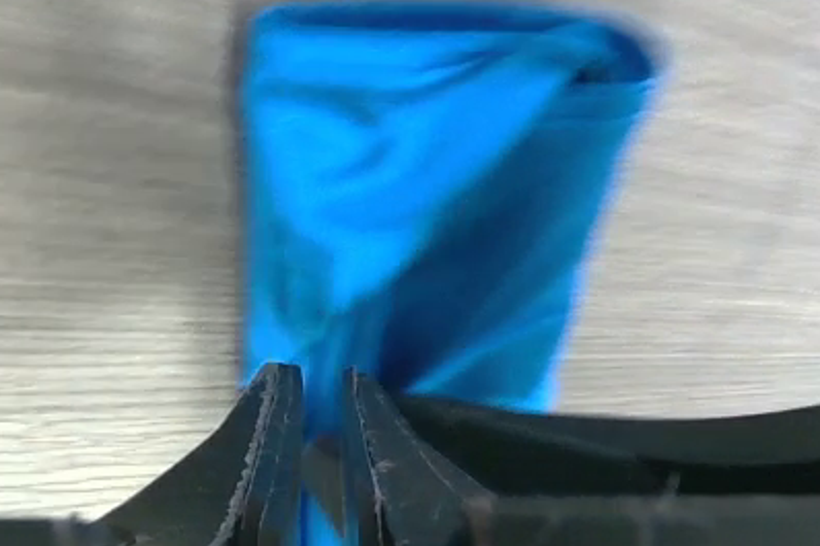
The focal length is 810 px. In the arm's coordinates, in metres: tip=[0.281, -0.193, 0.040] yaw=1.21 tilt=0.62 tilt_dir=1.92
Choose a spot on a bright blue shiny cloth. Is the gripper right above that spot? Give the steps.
Bright blue shiny cloth: pixel (431, 143)
Going straight down, the gripper lands at: (259, 322)
Error right in the image ≈ 0.038 m
Error up in the image ≈ 0.035 m
Image right, in the arm's axes = (cos(yaw), sin(yaw)) = (cos(1.21), sin(1.21)) = (0.353, 0.936)
Image up, in the arm's axes = (-sin(yaw), cos(yaw)) = (-0.936, 0.353)
Move = error right * image right + error up * image up = 0.038 * (0.353, 0.936) + 0.035 * (-0.936, 0.353) = (-0.019, 0.048) m
Target = tip + move = (0.281, -0.193) + (-0.019, 0.048) = (0.262, -0.145) m
Length of the move = sqrt((-0.019)^2 + 0.048^2) = 0.052 m
Lined up (within 0.02 m)? 0.052 >= 0.02, so no
